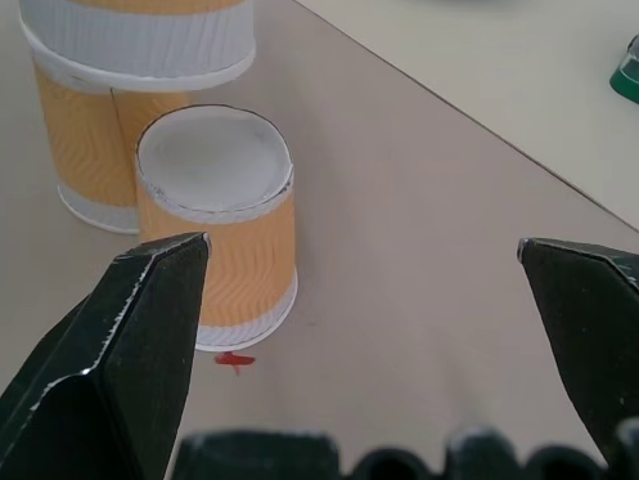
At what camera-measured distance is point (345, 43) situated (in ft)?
1.149

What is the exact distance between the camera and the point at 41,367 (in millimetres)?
59

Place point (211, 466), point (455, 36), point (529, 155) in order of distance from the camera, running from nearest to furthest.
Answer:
point (211, 466), point (529, 155), point (455, 36)

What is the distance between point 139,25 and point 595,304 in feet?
0.452

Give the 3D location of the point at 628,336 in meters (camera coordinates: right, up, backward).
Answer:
(0.042, -0.013, -0.069)

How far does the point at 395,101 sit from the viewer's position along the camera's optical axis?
32.1cm

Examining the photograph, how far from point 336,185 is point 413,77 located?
116 millimetres

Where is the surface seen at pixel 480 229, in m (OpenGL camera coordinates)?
(0.085, 0.006, -0.267)

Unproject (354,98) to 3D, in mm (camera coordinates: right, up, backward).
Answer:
(22, 89, -317)

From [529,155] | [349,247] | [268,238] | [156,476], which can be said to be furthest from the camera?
[529,155]

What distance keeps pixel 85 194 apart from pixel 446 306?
0.568 feet

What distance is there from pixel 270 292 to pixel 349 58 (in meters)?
0.201

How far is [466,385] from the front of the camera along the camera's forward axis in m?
0.213

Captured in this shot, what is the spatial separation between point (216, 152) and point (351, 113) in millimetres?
149

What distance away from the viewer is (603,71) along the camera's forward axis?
37.4 centimetres

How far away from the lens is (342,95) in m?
0.317

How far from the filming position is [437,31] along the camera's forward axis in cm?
37.2

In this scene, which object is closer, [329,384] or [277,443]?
[277,443]

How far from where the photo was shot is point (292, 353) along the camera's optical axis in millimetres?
215

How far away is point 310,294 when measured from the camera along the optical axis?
23.2 centimetres

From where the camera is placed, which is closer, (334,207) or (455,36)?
(334,207)

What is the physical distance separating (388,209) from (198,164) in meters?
0.121

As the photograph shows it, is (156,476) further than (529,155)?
No
